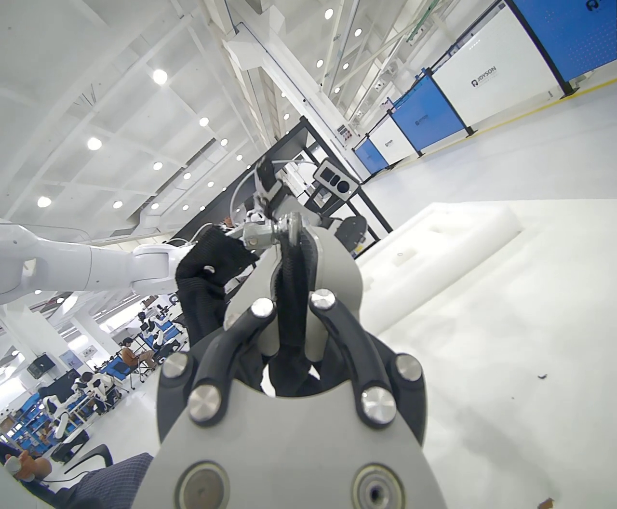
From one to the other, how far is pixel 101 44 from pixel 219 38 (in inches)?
69.98

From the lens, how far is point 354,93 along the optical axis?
19.870 ft

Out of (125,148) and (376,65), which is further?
(376,65)

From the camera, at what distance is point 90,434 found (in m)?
3.56

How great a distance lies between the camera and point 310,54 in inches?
196.83

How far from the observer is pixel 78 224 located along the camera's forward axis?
5.02 metres

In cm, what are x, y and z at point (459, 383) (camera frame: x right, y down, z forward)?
(16.3, 13.8, 21.7)

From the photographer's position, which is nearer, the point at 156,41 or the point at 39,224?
the point at 156,41

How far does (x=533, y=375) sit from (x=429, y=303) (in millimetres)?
160

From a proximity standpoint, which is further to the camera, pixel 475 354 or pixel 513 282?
pixel 513 282

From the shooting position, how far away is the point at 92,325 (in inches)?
212.77

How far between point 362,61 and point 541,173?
244.48 inches

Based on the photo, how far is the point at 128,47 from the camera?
2.92 m

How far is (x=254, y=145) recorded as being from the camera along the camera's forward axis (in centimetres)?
671.0

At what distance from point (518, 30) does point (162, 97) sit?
5.01 meters

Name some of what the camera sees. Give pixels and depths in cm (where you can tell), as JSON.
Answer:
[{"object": "small silver lock", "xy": [255, 234]}, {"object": "white foam tray", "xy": [482, 217], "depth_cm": 33.6}, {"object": "black strap", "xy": [207, 272]}]

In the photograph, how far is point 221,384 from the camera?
63mm

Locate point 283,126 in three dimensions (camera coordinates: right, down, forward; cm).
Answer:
(-33.3, -314.5, 611.9)
